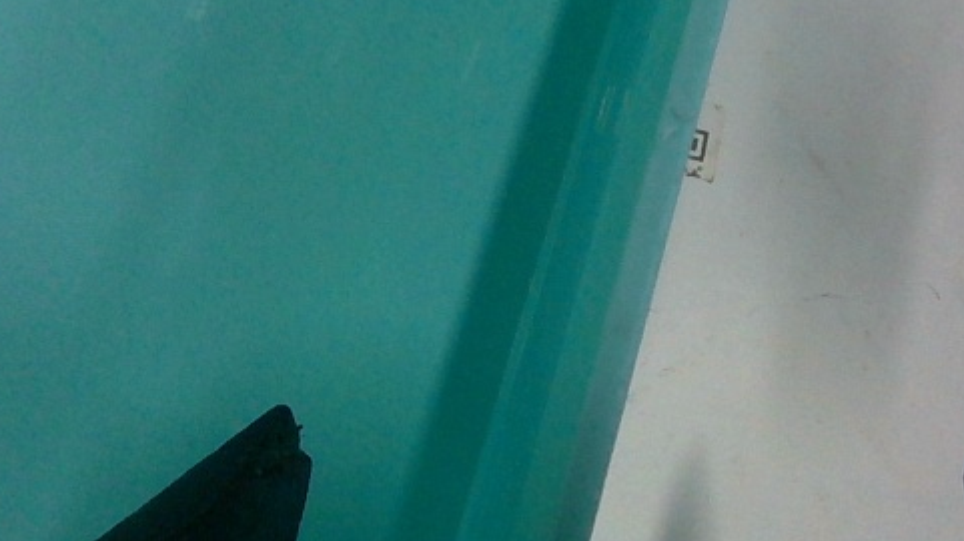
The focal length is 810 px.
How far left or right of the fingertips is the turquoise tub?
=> 65 millimeters left.
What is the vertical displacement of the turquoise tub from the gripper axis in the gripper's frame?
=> 18 millimeters up.
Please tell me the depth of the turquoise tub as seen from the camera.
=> Around 175 millimeters.
